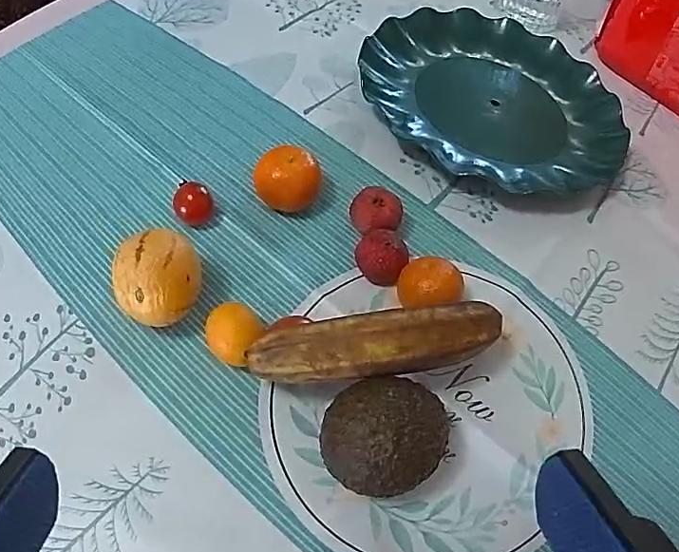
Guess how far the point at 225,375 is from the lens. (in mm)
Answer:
around 327 millimeters
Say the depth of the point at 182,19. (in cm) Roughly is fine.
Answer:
around 52 centimeters
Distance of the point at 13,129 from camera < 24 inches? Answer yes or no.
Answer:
yes
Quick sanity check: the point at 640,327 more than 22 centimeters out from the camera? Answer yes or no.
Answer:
yes
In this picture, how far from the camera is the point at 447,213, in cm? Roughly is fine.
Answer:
around 41 centimeters
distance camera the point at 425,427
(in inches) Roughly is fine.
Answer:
around 11 inches
